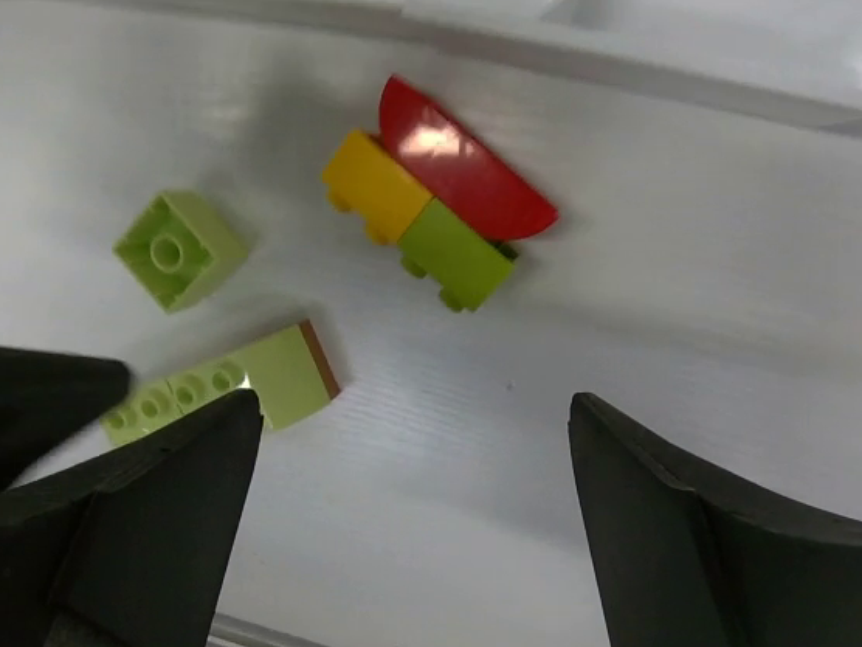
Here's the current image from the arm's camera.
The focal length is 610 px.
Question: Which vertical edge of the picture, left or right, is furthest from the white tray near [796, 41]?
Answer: left

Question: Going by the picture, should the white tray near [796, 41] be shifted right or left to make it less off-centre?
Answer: left

